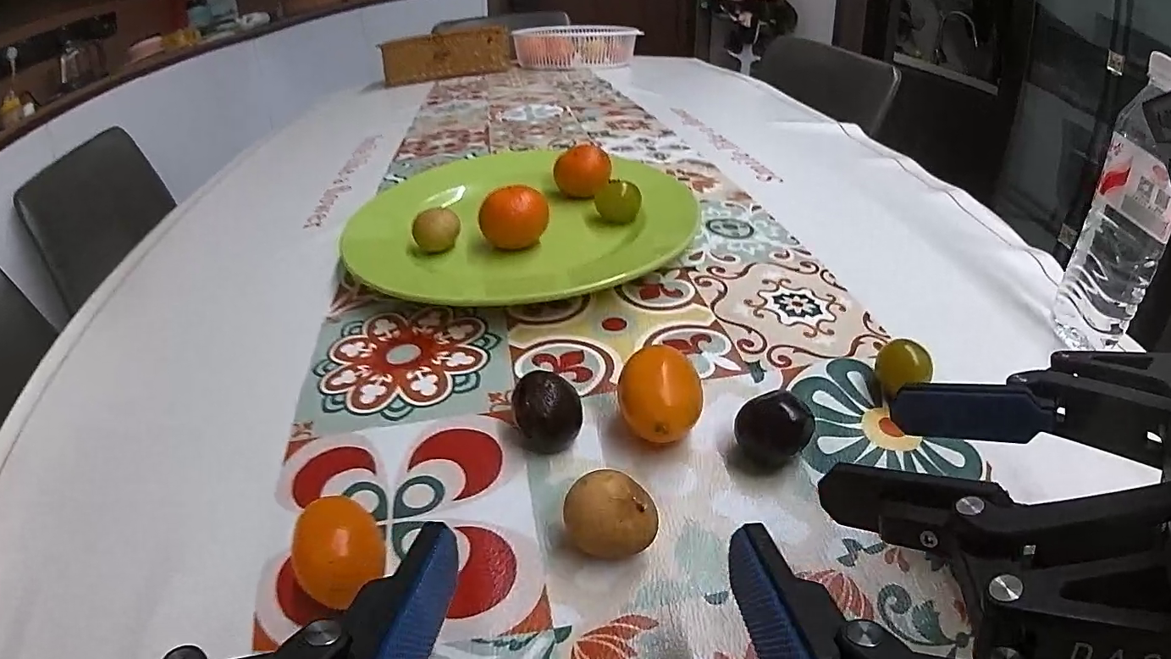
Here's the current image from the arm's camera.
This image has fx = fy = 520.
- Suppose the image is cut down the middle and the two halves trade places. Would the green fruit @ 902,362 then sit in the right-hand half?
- no
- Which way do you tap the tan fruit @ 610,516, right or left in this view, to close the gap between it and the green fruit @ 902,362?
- right
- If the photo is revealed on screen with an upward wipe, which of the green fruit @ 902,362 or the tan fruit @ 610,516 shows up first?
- the tan fruit
